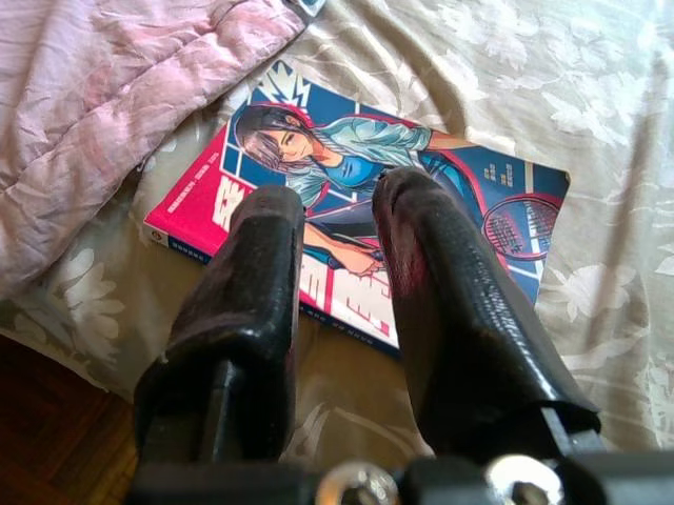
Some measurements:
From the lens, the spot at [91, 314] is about 250 mm away.
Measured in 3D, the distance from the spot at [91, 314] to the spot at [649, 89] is 463 mm.
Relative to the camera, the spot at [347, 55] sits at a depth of 326 mm.
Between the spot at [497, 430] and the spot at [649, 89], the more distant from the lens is the spot at [649, 89].
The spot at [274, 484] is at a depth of 48 mm.
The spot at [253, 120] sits 273 mm from the camera.
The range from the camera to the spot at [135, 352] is 252 mm.
